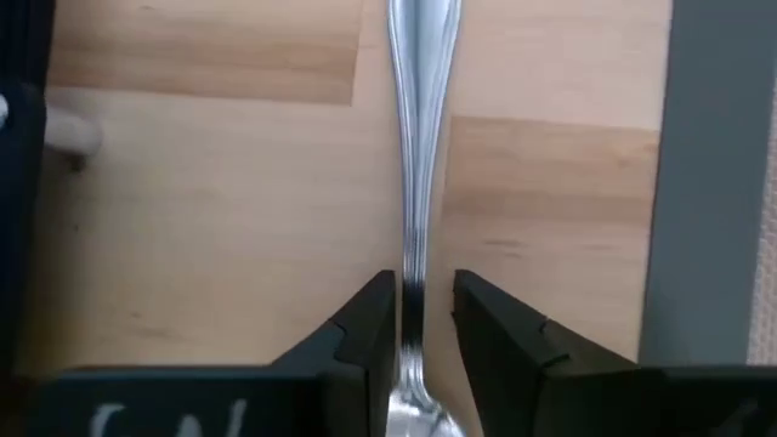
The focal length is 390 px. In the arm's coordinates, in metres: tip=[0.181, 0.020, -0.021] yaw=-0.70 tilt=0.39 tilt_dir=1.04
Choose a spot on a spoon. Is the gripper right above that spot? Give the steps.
Spoon: at (415, 159)
Going straight down, the gripper lands at: (428, 290)
Gap right in the picture: about -0.003 m
Gap up in the picture: about 0.035 m
Picture right, in the arm's axes = (cos(yaw), sin(yaw)) = (cos(-0.70), sin(-0.70)) = (0.765, -0.644)
Picture up, in the arm's axes = (-sin(yaw), cos(yaw)) = (0.644, 0.765)
Move = gap right * picture right + gap up * picture up = -0.003 * (0.765, -0.644) + 0.035 * (0.644, 0.765) = (0.020, 0.029) m
New position = tip + move = (0.181, 0.020) + (0.020, 0.029) = (0.201, 0.049) m
Length of the move = sqrt(0.020^2 + 0.029^2) = 0.035 m
Lined up (within 0.02 m)? 0.035 >= 0.02, so no
